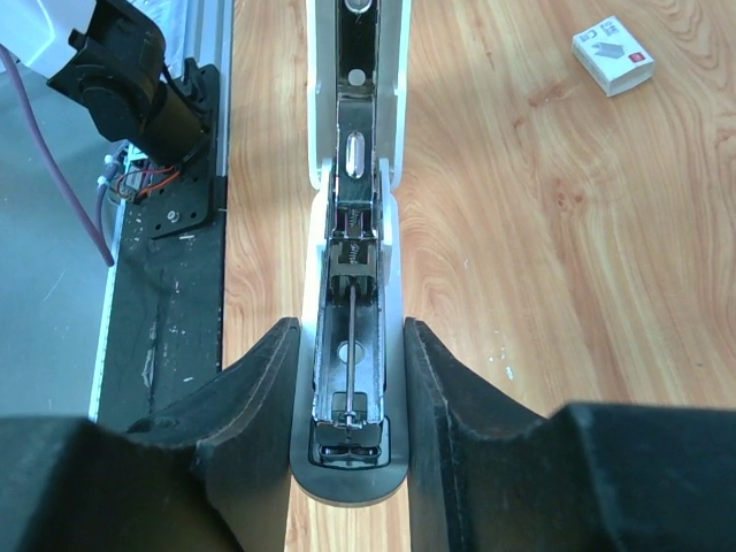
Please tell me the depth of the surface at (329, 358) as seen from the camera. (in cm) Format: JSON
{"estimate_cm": 12.6}
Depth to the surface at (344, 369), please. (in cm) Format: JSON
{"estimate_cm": 12.3}
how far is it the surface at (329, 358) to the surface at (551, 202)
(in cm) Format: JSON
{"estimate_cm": 26.2}
